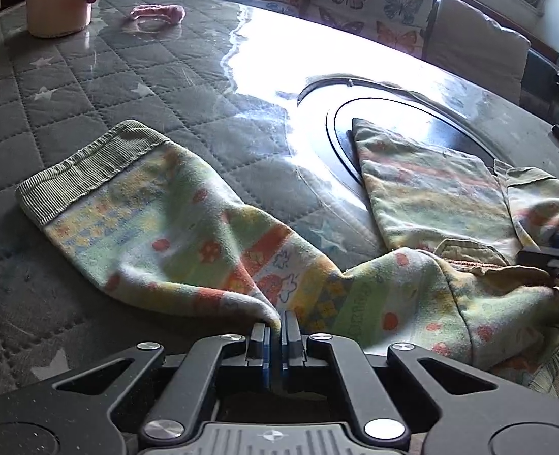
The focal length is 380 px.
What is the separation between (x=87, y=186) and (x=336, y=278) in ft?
0.489

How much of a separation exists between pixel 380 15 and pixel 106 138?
1.743 meters

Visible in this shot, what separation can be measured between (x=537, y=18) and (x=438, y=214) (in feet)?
10.185

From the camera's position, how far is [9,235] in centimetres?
17.0

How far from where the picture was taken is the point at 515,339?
16.3cm

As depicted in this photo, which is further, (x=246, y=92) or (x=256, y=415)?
(x=246, y=92)

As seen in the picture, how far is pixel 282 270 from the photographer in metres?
0.178

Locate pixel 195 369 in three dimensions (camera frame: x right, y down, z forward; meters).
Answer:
(-0.020, 0.033, 0.083)

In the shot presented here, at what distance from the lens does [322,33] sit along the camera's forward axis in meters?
0.536

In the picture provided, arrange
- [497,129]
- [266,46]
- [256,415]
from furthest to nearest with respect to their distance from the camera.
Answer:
[497,129] > [266,46] > [256,415]

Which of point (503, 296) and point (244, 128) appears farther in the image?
point (244, 128)

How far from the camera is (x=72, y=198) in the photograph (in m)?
0.192

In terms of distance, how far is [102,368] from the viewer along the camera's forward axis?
0.266 feet

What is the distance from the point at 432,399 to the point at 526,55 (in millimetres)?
2259

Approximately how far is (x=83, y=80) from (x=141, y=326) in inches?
9.67

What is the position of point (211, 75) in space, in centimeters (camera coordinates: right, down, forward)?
(-6.6, -14.7, 34.1)

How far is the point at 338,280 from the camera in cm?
17.0

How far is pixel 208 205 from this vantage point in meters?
0.195

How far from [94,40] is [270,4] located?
54.85 inches

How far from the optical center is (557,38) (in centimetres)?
191.9

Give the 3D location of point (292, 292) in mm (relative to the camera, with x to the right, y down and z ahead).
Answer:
(6, 30, 172)

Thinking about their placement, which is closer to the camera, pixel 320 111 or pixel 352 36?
pixel 320 111

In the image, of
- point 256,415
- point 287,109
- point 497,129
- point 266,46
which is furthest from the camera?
point 497,129
